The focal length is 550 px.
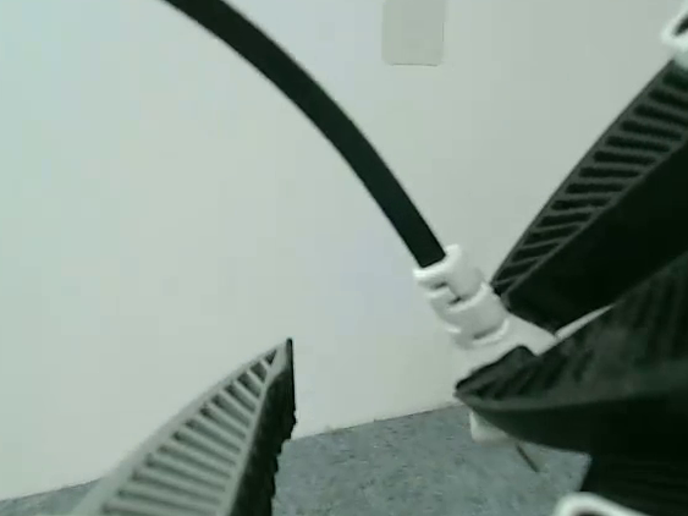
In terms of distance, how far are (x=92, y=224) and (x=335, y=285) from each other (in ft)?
0.675

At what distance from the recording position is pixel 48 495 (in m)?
0.465

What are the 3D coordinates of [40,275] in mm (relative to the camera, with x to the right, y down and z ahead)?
(-239, 14, 442)

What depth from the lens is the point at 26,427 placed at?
468mm

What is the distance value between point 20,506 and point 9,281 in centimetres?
18.4

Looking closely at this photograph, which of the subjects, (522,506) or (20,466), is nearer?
(522,506)

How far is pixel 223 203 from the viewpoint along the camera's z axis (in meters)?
0.459

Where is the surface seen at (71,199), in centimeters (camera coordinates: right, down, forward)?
(-21.1, -4.5, 43.4)

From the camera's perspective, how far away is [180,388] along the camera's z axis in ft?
1.612

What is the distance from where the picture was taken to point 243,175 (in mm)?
456

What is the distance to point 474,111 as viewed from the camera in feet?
1.563

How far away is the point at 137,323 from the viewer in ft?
1.537

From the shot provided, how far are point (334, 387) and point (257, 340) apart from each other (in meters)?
0.088

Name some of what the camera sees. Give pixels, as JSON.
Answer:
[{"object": "plug", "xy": [463, 309]}]

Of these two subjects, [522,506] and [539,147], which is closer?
[522,506]

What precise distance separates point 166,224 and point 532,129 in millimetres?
325

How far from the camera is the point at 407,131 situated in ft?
1.545

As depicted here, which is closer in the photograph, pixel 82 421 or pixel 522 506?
pixel 522 506
